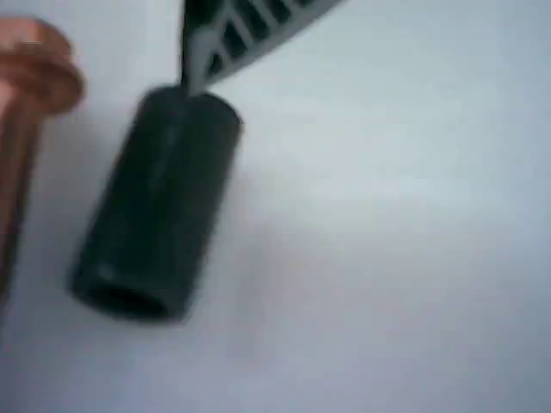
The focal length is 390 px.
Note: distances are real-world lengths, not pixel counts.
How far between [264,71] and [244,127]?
24mm

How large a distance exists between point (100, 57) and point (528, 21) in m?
0.158

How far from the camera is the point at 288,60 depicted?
15.0cm

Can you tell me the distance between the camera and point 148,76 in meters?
0.157

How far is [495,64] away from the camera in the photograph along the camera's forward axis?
141mm

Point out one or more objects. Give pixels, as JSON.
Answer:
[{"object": "copper bolt", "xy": [26, 103]}, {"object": "black sleeve", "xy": [155, 206]}, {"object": "white paper", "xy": [387, 259]}]

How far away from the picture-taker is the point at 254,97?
15.7 centimetres

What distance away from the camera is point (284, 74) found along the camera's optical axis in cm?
15.2

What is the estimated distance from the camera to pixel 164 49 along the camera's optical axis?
0.152 meters

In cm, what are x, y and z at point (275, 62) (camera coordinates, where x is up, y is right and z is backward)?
(5.3, 0.2, -15.0)

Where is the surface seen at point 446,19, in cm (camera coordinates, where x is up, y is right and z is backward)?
(6.3, 6.1, -13.7)

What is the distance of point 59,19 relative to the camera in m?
0.151

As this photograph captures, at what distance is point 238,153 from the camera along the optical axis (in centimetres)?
16.5
